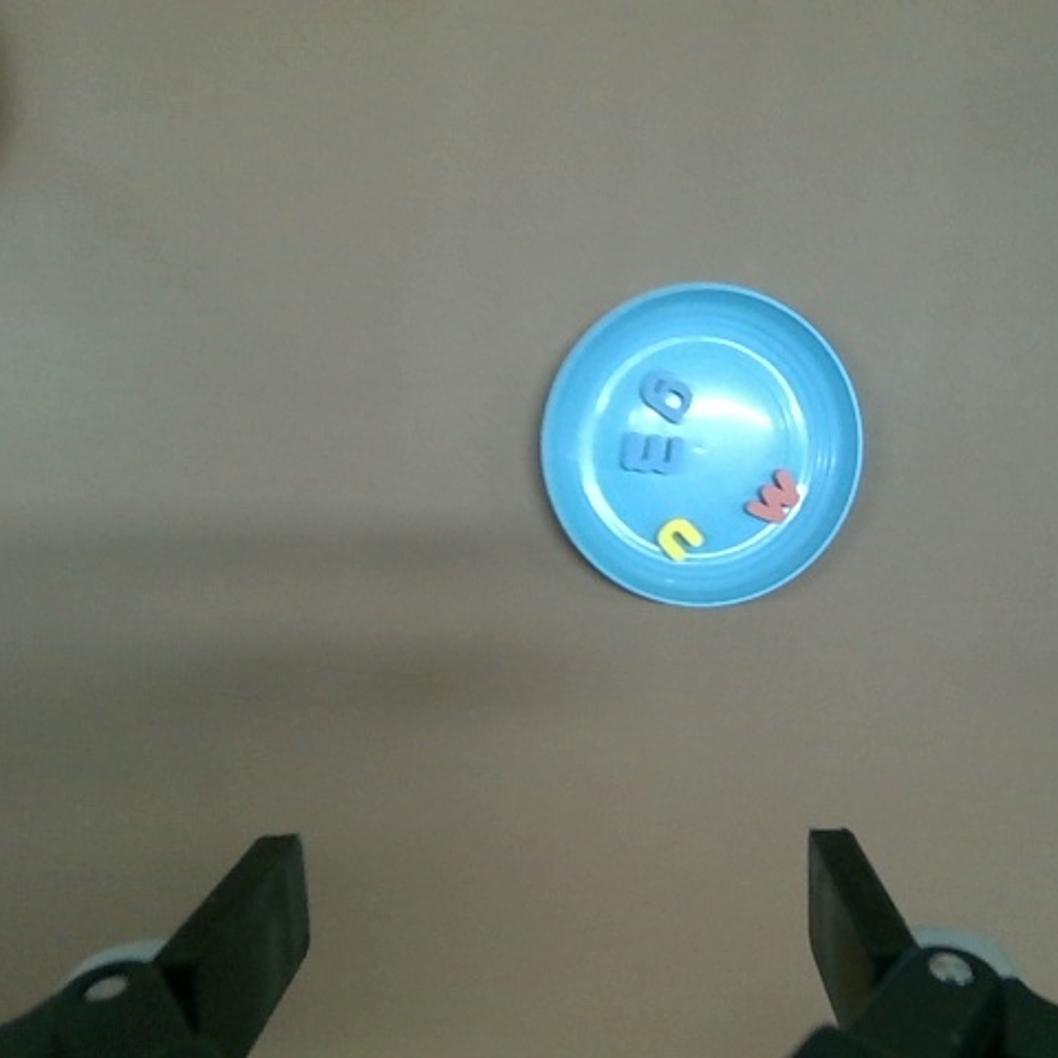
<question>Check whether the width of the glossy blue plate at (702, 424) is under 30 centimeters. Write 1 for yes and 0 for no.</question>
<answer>1</answer>
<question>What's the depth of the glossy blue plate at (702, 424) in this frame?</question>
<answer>Approx. 54.0 centimeters.</answer>
